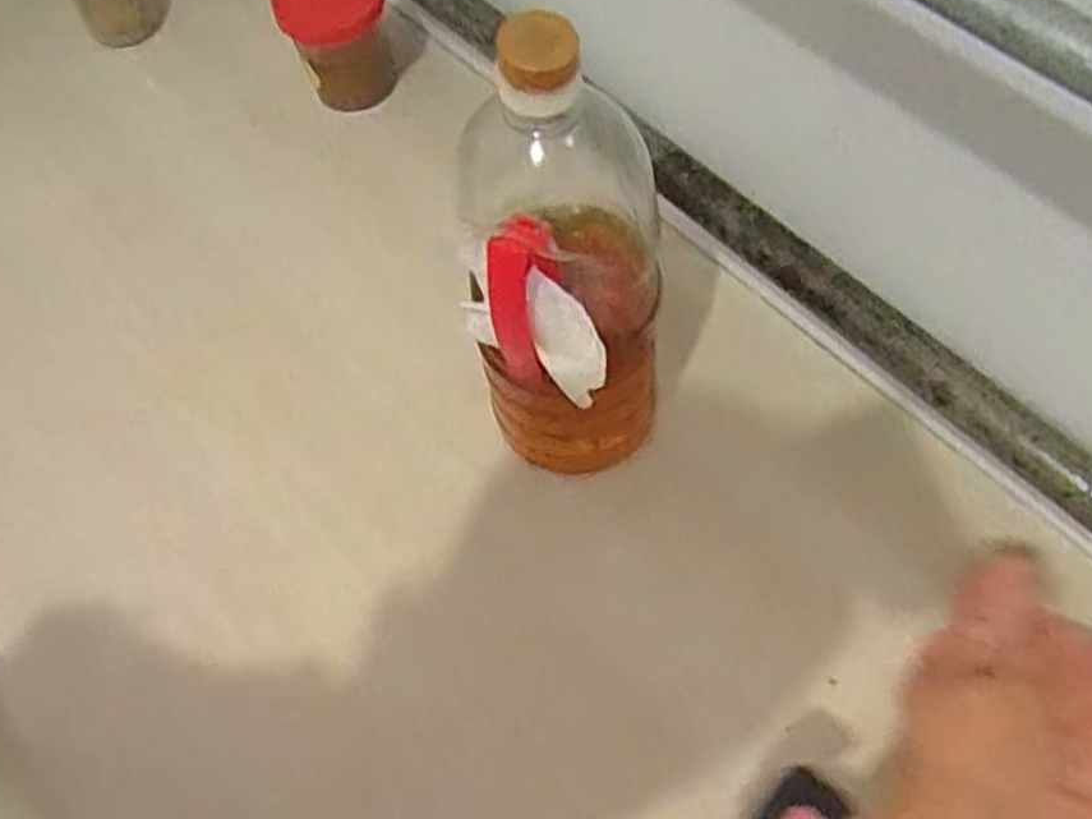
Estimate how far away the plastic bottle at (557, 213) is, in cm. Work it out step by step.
Endpoints: (546, 9), (575, 475)
Real size ~ 25.1 cm
Apparent size = sqrt((575 - 546)**2 + (475 - 9)**2) = 467 px
Focal length ~ 890 px
Depth = focal length * real size / apparent size = 890 * 25.1 / 467 = 47.8 cm
